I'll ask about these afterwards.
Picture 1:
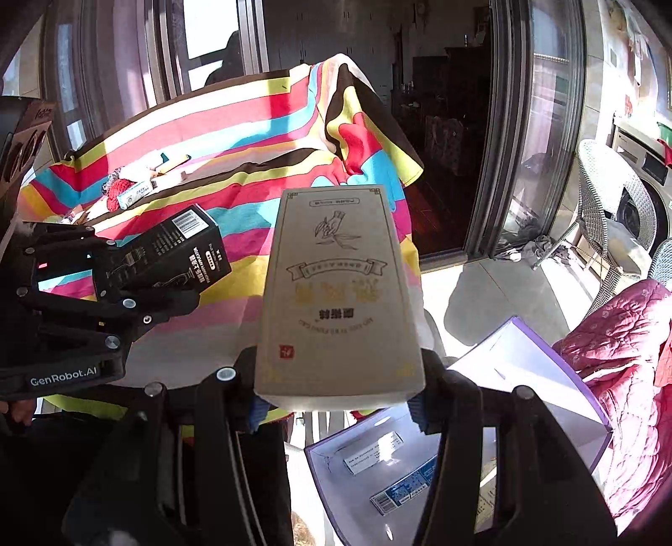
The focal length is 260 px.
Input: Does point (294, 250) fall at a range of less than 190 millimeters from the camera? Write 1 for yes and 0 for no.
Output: 1
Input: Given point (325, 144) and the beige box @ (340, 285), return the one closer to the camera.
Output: Looks like the beige box @ (340, 285).
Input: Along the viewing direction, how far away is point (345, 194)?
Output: 105 millimeters or so.
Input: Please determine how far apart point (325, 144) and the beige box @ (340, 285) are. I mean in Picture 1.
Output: 406 millimeters or so.
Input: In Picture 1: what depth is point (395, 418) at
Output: Depth: 280 millimeters.
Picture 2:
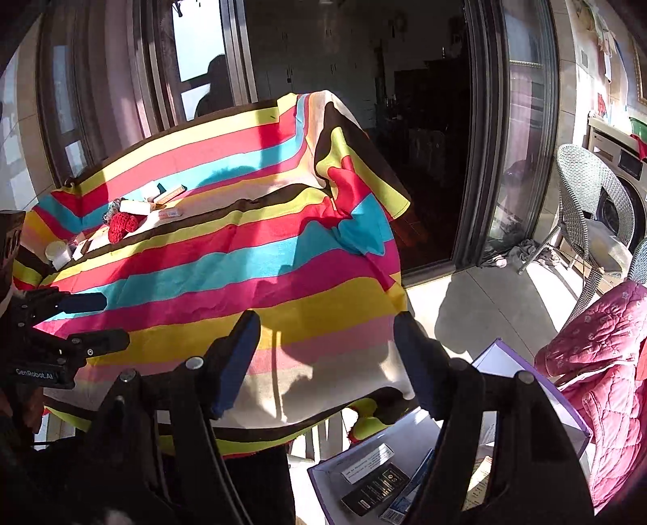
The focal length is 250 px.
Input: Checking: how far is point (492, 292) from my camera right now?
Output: Close to 983 millimeters.
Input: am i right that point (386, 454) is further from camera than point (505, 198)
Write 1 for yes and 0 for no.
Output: 0
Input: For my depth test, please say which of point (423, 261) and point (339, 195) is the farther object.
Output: Point (423, 261) is farther.
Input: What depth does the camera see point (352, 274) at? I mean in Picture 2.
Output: Estimated at 228 millimeters.
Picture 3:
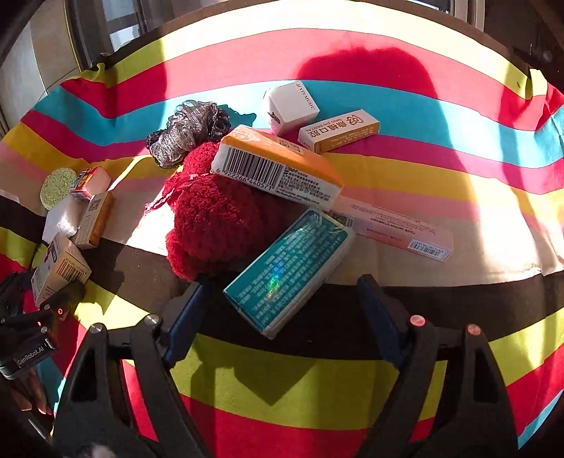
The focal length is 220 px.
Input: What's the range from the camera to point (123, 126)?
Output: Estimated at 283 millimeters.
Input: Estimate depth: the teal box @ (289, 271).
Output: Roughly 98 millimeters from the viewpoint.
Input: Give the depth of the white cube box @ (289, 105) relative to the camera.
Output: Its depth is about 184 millimeters.
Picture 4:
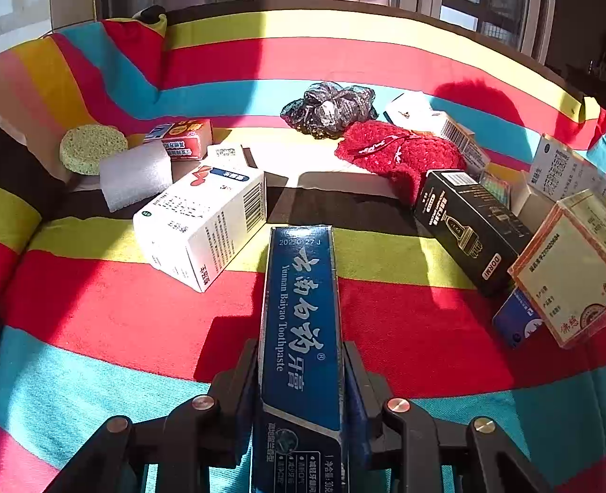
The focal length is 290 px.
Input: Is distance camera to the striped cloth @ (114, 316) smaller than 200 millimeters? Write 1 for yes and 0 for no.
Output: 1
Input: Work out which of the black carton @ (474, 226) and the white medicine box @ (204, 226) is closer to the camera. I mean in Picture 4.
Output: The white medicine box is closer to the camera.
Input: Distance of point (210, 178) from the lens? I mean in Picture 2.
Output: Close to 539 millimeters.
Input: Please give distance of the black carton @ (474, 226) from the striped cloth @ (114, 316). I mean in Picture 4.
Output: About 210 millimeters.
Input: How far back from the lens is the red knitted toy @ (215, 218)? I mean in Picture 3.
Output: The red knitted toy @ (215, 218) sits about 101 millimeters away.
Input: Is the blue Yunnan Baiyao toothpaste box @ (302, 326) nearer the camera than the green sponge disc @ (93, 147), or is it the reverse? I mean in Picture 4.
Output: The blue Yunnan Baiyao toothpaste box.
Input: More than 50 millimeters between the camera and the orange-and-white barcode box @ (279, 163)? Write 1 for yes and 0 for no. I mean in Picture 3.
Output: 1
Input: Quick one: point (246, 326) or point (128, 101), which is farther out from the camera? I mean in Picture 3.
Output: Point (128, 101), it's more distant.
